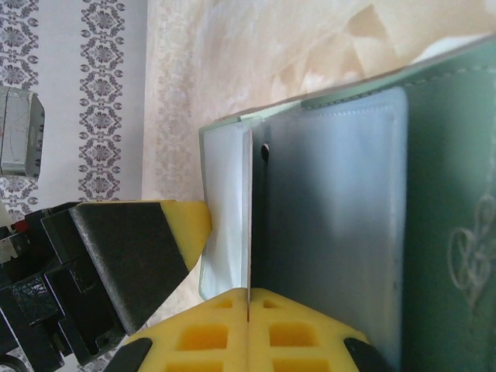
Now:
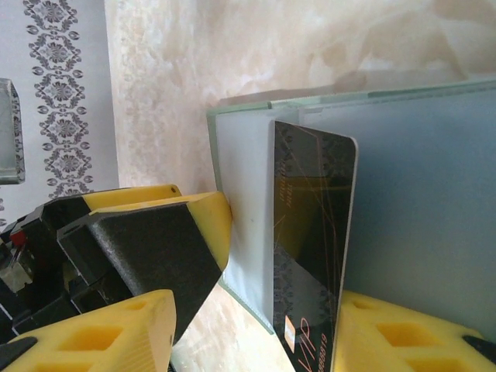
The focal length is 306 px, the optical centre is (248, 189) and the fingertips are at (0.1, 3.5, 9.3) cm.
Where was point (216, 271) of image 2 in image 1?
[183, 270]
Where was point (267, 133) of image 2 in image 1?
[238, 145]
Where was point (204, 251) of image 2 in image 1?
[173, 249]
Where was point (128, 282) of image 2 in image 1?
[97, 266]
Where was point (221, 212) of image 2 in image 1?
[198, 219]
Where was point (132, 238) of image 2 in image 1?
[104, 225]
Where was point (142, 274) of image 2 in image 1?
[110, 260]
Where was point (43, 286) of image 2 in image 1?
[32, 267]
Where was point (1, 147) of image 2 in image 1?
[15, 144]
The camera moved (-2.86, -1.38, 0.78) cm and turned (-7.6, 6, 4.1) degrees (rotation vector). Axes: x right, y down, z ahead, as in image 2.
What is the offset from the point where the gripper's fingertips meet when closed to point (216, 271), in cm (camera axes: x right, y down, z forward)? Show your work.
Same point in image 1: (183, 270)
Lens distortion: small
Corrected for the turn = (183, 270) rotated by (7.6, -6, -4.1) degrees = (155, 235)
Shift in x = 155 − 216 = -61 px
Pixels from centre = 155 − 248 = -93 px
Depth = (focal length × move right − pixels from centre × move ahead) ÷ shift = (306 × (-2.86) − (-93) × 0.78) ÷ (-61) = (-875.16 − (-72.54)) ÷ (-61) = -802.62 ÷ (-61) = 13.2 cm
Right of the camera = (x − centre x) × depth ÷ focal length = (216 − 248) × 13.2 ÷ 306 = -1.4 cm
Down from the camera = (y − centre y) × depth ÷ focal length = (271 − 189) × 13.2 ÷ 306 = 3.5 cm
Offset = (right, down, depth) − fingertips = (-1.4, 3.5, 13.2) − (0.1, 3.5, 9.3) = (-1.5, 0.0, 3.9) cm
Between the fingers? no
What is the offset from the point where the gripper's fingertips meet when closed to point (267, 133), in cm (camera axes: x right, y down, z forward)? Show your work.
Same point in image 1: (238, 145)
Lens distortion: small
Corrected for the turn = (238, 145) rotated by (7.6, -6, -4.1) degrees = (200, 104)
Shift in x = 200 − 267 = -67 px
Pixels from centre = 200 − 248 = -48 px
Depth = (focal length × move right − pixels from centre × move ahead) ÷ shift = (306 × (-2.86) − (-48) × 0.78) ÷ (-67) = (-875.16 − (-37.44)) ÷ (-67) = -837.72 ÷ (-67) = 12.5 cm
Right of the camera = (x − centre x) × depth ÷ focal length = (267 − 248) × 12.5 ÷ 306 = 0.8 cm
Down from the camera = (y − centre y) × depth ÷ focal length = (133 − 189) × 12.5 ÷ 306 = -2.3 cm
Offset = (right, down, depth) − fingertips = (0.8, -2.3, 12.5) − (0.1, 3.5, 9.3) = (0.7, -5.8, 3.2) cm
Between the fingers? no
